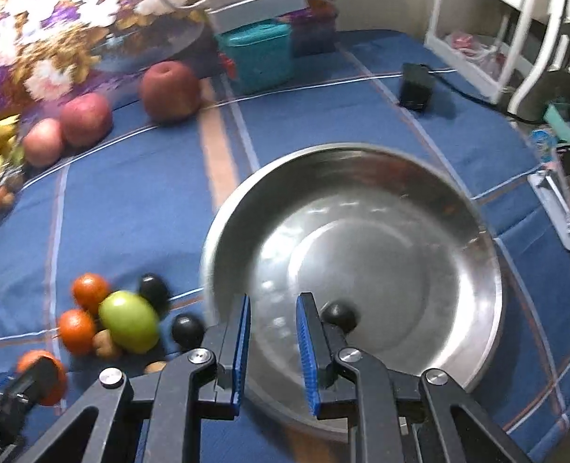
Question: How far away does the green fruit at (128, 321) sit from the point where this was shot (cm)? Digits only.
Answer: 17.7

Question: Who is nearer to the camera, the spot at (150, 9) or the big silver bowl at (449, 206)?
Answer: big silver bowl at (449, 206)

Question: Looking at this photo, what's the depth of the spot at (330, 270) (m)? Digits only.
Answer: 0.229

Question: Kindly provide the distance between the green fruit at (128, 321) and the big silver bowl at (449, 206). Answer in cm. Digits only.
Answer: 27.9

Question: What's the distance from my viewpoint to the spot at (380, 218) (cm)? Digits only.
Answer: 24.9

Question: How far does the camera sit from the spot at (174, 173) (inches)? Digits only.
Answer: 11.0

